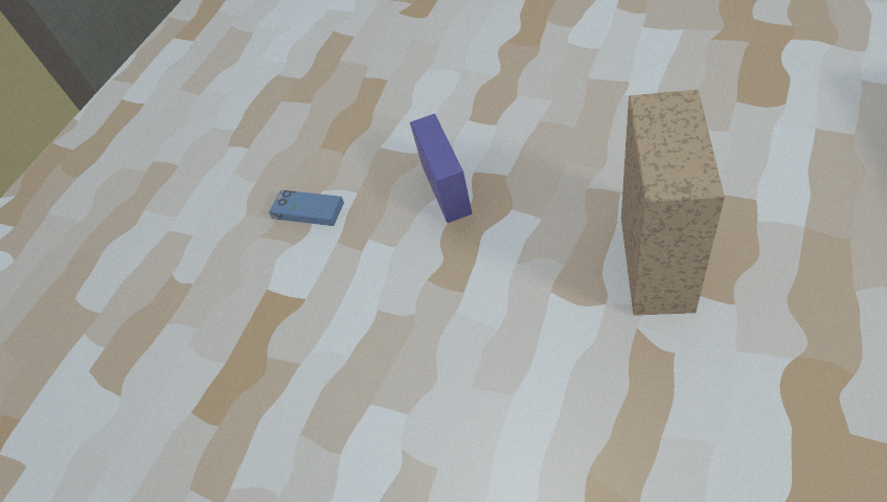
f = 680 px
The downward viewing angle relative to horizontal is 53 degrees.
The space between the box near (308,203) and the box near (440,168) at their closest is 6.4 centimeters.
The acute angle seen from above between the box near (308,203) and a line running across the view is 16 degrees.
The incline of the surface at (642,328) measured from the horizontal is 0 degrees.
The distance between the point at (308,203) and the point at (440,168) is 11.3 centimeters.
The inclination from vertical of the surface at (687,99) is 90 degrees.
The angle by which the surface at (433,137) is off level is 0 degrees.
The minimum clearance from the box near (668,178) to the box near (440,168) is 10.1 centimeters.
